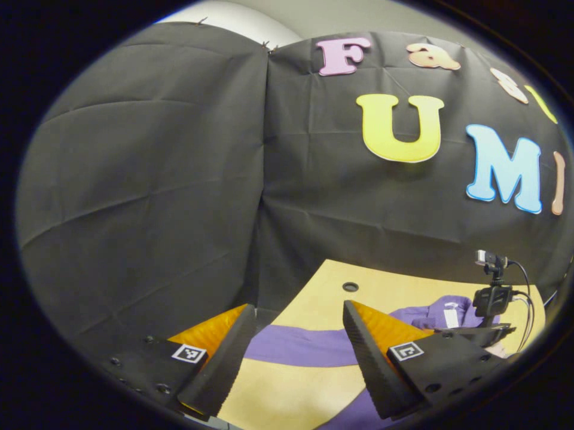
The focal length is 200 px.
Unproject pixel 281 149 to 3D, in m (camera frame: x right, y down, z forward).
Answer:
(-0.032, -0.371, 0.904)

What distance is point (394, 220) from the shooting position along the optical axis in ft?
2.100

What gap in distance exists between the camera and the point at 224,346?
76 mm

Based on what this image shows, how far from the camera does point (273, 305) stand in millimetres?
1154

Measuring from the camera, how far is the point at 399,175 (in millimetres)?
599

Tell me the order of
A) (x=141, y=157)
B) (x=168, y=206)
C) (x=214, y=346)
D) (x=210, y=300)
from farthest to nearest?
(x=210, y=300) → (x=168, y=206) → (x=141, y=157) → (x=214, y=346)

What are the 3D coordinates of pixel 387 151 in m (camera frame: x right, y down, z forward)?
(0.380, -0.277, 0.621)

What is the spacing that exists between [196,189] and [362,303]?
77.0 cm

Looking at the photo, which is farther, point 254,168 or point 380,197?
point 254,168

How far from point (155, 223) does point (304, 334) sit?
643 mm

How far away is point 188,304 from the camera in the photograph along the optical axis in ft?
2.288

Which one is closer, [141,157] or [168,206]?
[141,157]

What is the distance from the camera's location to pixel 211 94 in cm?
66.1

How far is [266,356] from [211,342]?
0.357m

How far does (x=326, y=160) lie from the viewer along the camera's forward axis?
77.3 cm

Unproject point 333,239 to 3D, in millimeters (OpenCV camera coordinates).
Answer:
(203, 119, 806)

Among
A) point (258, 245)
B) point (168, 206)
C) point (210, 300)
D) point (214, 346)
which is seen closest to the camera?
point (214, 346)

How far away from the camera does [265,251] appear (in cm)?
106.0

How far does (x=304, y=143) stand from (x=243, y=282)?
86.7 cm

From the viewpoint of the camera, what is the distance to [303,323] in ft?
1.394

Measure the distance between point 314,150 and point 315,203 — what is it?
0.904ft

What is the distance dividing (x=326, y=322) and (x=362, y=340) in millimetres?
422

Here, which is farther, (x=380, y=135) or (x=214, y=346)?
(x=380, y=135)
